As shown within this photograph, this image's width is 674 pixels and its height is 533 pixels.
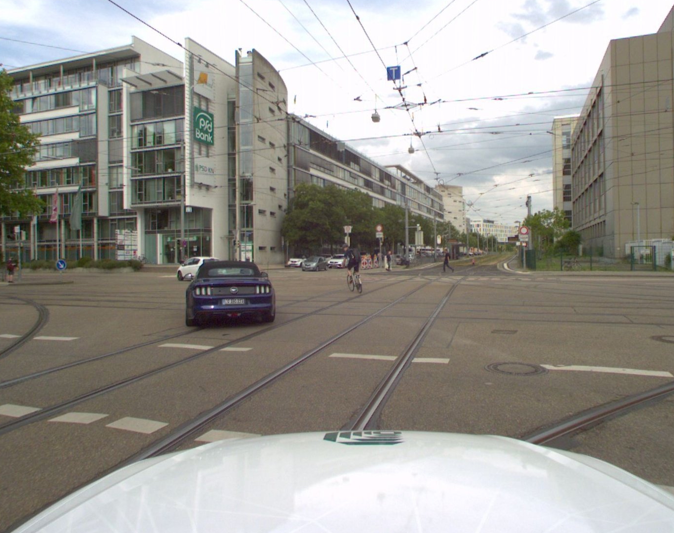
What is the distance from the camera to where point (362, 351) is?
292 inches

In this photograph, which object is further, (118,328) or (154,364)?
(118,328)

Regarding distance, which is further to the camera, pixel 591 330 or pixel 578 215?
pixel 578 215

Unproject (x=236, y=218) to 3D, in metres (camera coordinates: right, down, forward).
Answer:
(-11.57, -5.53, 55.68)

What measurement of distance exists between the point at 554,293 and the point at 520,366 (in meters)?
11.9

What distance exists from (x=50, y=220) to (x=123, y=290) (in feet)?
165

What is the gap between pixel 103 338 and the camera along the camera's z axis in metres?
9.23

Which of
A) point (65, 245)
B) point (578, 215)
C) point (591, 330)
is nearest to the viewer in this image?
point (591, 330)

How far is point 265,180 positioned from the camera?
2260 inches

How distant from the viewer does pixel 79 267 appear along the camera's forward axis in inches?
1926

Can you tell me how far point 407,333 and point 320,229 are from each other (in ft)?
163

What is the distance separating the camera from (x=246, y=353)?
24.6ft

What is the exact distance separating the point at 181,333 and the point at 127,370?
3.00 m

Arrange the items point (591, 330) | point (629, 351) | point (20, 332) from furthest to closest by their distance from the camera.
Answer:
1. point (20, 332)
2. point (591, 330)
3. point (629, 351)

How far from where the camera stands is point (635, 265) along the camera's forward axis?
36512mm

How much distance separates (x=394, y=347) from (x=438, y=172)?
1737 centimetres

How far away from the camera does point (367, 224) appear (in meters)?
71.6

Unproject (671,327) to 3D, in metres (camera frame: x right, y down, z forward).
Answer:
(6.50, 1.17, 9.03)

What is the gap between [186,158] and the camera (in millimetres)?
52457

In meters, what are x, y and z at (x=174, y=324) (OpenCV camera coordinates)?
(-3.57, 1.25, 10.76)

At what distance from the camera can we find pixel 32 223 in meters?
63.8

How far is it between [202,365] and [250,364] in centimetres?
66

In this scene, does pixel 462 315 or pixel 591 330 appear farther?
pixel 462 315
